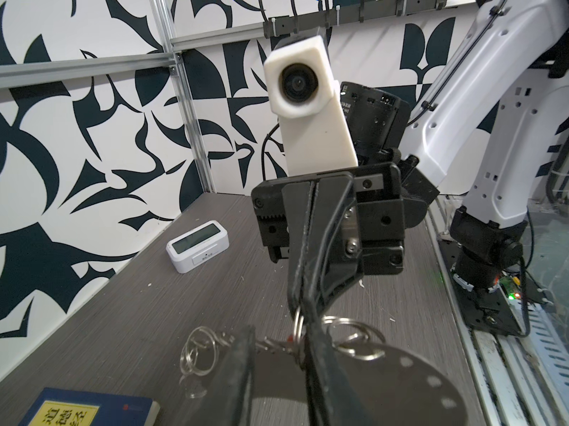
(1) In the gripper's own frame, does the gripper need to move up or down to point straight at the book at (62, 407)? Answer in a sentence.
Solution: In the end effector's frame, pointing straight at the book at (62, 407) requires the gripper to move down.
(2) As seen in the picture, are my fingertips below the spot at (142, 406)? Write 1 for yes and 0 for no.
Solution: 0.
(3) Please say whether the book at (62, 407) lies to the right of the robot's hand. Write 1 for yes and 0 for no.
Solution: 0
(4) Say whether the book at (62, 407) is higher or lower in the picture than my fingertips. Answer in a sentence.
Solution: In the picture, the book at (62, 407) appears lower than the fingertips.
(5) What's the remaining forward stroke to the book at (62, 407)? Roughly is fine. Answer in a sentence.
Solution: Moving straight along its axis, the tool tip reaches the level of the book at (62, 407) after 5 in.
